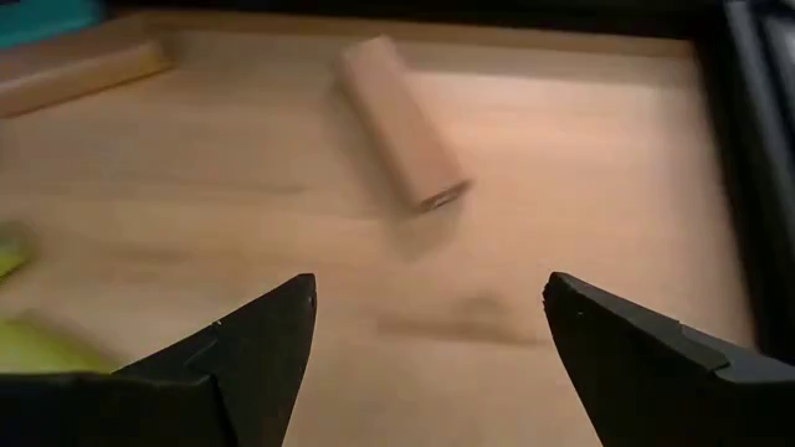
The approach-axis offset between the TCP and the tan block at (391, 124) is 7 cm.
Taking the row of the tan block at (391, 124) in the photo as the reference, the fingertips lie below it.
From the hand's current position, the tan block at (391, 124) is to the left.
